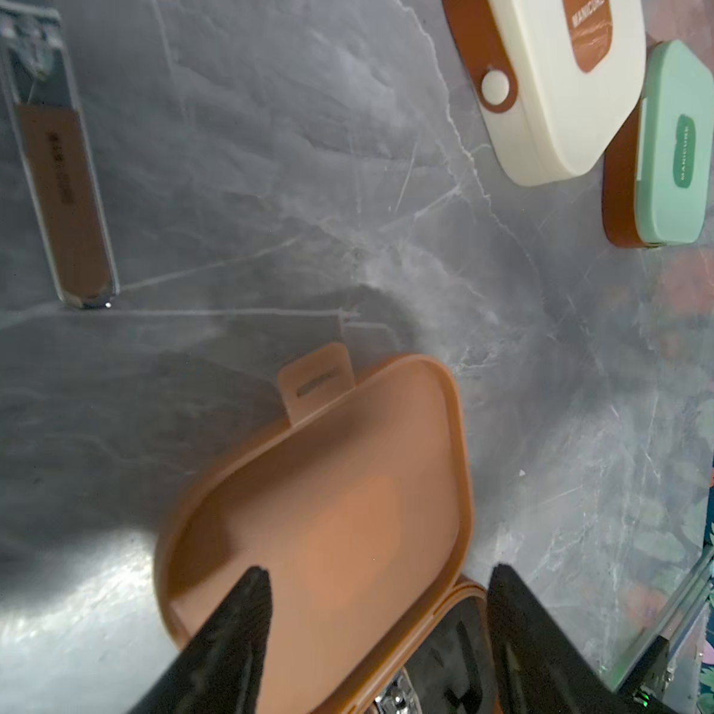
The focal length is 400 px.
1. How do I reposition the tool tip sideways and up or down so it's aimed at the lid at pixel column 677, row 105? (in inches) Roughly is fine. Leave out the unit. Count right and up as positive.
7, 4
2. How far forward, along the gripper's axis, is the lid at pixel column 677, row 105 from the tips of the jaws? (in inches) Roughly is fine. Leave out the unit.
9
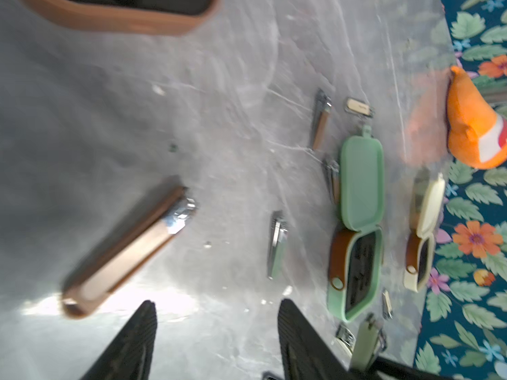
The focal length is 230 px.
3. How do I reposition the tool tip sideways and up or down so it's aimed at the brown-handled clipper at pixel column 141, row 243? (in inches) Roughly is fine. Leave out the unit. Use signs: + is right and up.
-2, 0
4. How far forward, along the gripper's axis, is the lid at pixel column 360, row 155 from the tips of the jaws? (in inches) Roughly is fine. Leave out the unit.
8
